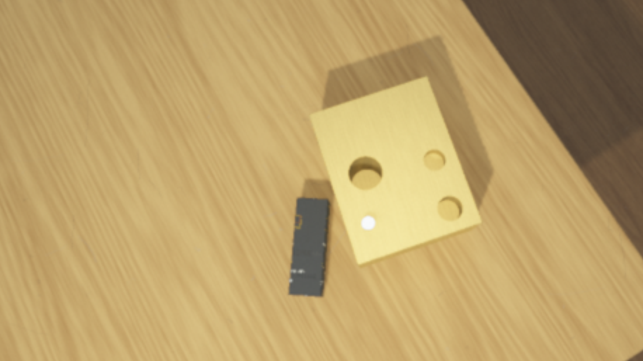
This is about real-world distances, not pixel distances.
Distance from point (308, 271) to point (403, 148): 5.6 inches
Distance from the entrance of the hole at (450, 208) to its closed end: 1.0 inches
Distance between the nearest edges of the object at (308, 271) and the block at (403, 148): 0.3 inches
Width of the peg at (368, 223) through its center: 0.4 inches
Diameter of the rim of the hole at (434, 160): 0.8 inches
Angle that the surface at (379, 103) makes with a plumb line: 90°
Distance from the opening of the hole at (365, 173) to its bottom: 2.4 inches
